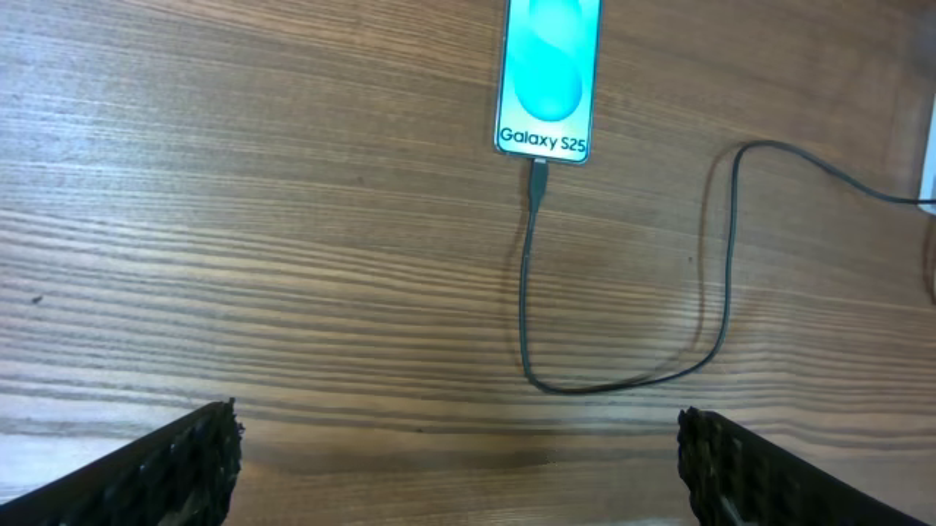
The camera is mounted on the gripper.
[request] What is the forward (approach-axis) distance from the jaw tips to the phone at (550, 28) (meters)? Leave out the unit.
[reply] 0.293
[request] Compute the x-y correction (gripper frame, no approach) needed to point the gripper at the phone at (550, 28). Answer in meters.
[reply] right: 0.056, up: 0.075
